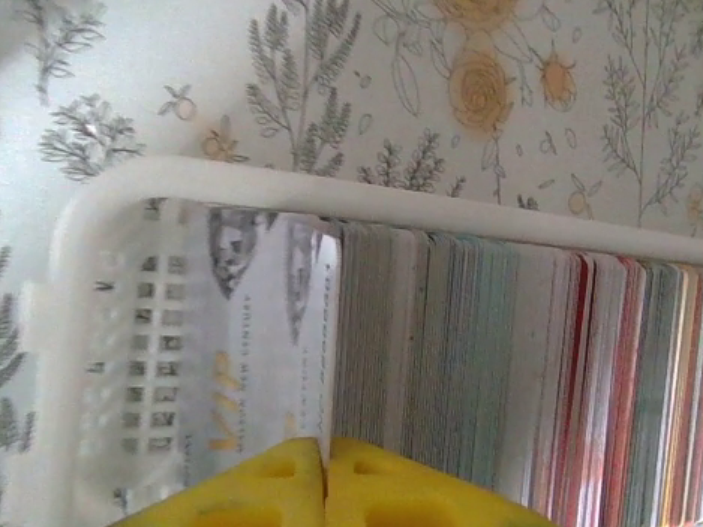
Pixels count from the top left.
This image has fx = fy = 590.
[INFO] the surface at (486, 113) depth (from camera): 8 inches
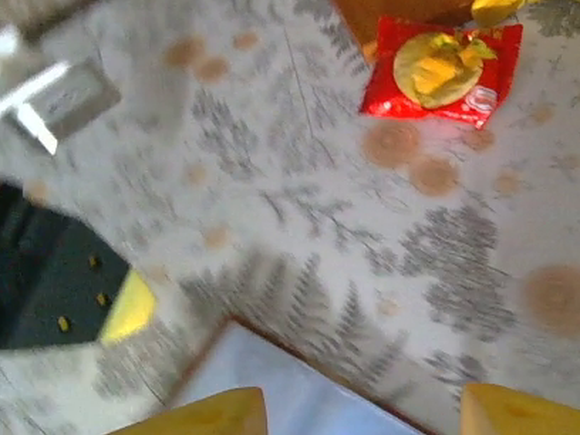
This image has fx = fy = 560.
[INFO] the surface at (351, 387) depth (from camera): 11 inches
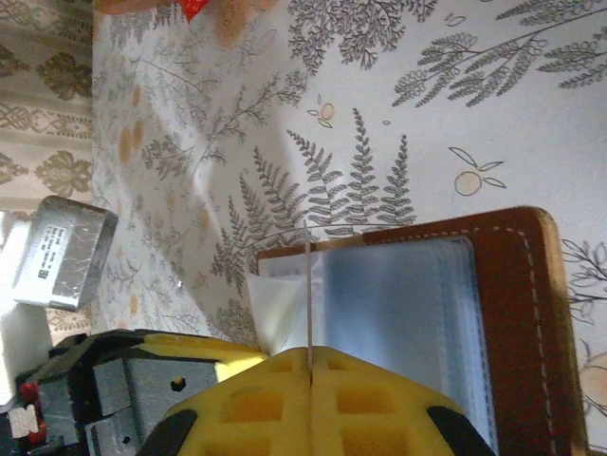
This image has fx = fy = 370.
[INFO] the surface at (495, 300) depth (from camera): 4 inches
